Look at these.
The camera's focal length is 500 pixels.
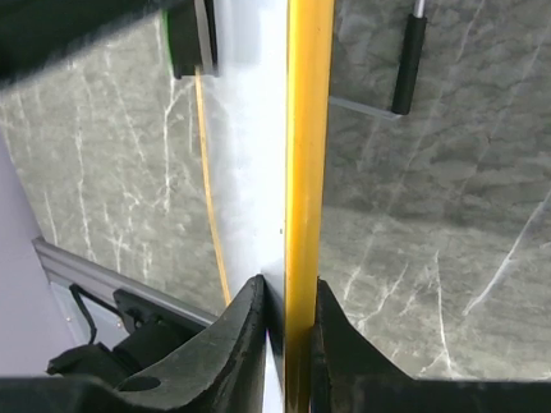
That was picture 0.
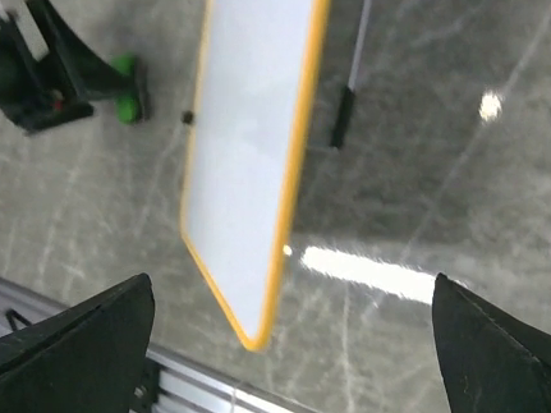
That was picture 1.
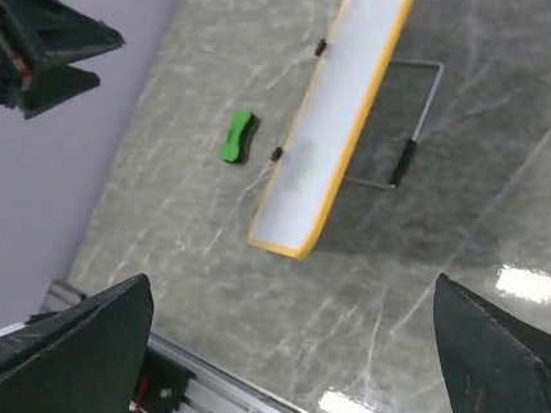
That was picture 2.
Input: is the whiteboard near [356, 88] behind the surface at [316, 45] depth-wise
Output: no
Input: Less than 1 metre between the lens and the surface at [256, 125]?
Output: yes
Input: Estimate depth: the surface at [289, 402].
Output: about 0.523 metres
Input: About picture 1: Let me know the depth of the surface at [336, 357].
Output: about 0.460 metres
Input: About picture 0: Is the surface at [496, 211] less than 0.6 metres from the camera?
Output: yes
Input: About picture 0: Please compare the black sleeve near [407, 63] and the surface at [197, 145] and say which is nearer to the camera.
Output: the black sleeve near [407, 63]
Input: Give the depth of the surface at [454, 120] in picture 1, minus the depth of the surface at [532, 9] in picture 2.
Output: -0.108 metres
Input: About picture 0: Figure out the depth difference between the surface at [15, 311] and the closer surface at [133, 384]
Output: about 0.686 metres
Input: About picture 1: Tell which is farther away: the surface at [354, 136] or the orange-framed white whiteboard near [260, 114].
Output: the surface at [354, 136]
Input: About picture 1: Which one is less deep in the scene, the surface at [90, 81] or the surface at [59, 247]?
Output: the surface at [90, 81]
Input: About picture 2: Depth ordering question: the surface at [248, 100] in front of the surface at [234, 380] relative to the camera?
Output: no
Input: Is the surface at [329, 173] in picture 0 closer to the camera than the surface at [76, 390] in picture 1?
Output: no
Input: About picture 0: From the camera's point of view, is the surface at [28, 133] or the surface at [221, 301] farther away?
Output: the surface at [28, 133]
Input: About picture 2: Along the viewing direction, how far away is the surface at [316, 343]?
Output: about 0.525 metres
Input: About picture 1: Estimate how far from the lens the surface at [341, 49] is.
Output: about 0.439 metres
